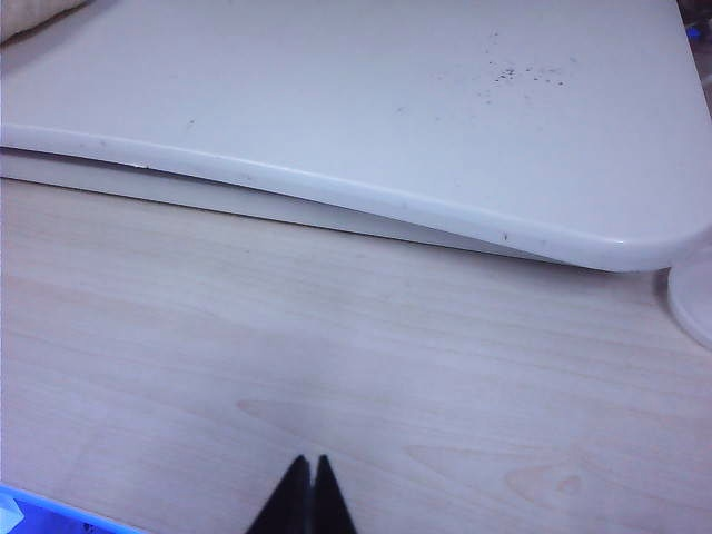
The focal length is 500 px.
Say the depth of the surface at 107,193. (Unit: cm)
~31.9 centimetres.
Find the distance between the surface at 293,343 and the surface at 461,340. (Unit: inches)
~3.2 inches.
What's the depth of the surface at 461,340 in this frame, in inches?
~9.5 inches.
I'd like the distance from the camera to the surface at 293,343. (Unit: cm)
~24.6 centimetres.
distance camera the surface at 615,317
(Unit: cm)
~24.3 centimetres.
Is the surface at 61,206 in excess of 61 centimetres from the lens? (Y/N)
N.
